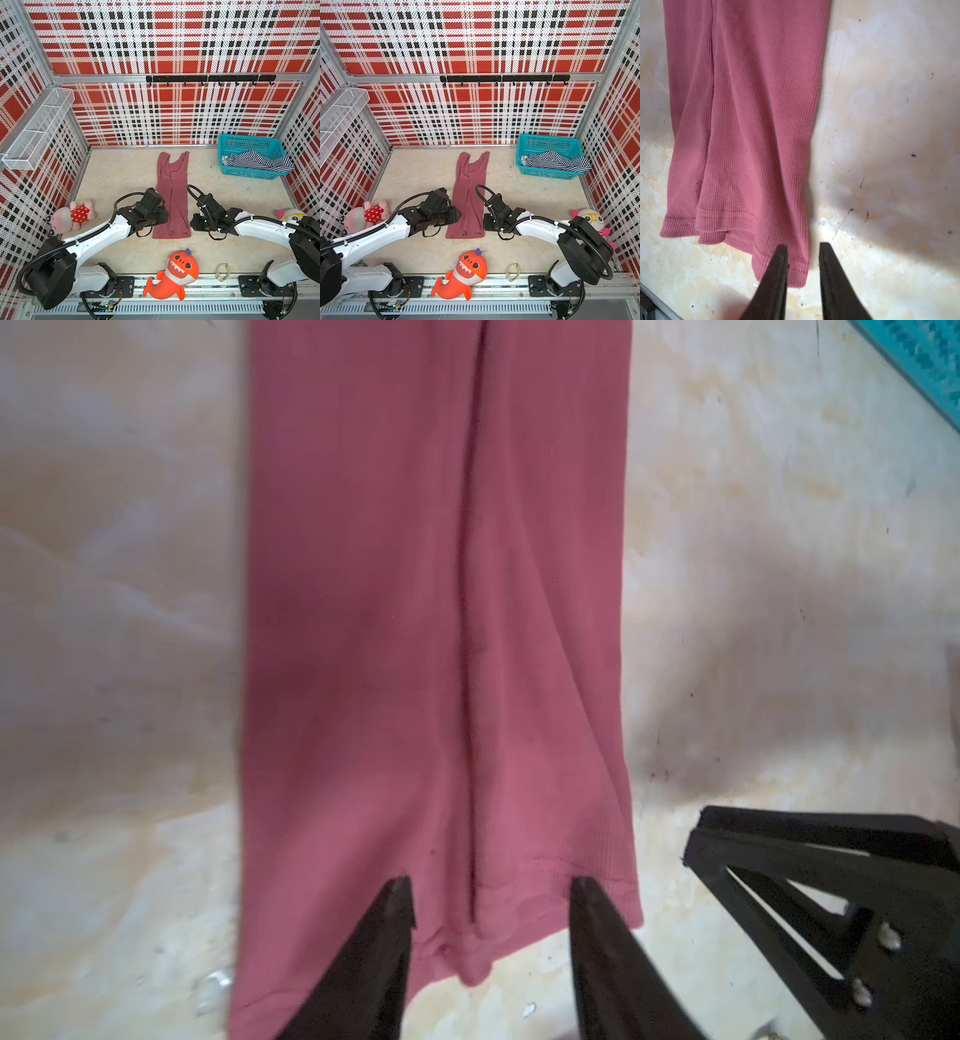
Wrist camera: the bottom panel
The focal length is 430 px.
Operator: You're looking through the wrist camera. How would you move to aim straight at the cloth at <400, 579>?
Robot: left by 3.2 cm, up by 3.9 cm
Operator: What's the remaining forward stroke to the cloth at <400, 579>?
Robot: 9.8 cm
